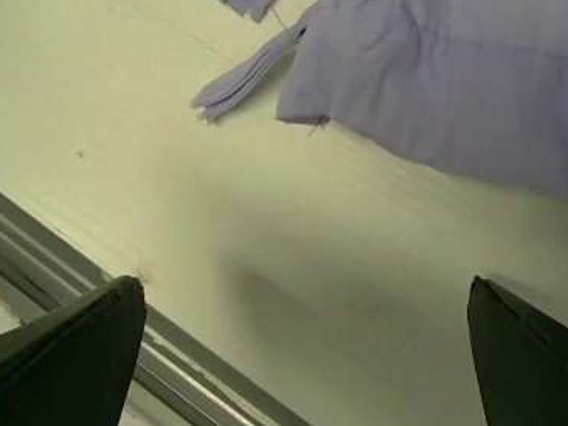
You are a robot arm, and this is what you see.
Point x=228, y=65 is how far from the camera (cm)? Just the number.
17
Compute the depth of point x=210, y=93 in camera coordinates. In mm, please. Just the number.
176
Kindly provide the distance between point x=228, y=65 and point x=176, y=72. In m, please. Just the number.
0.02
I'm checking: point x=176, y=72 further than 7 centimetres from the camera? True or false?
True
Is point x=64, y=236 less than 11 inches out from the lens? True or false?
True
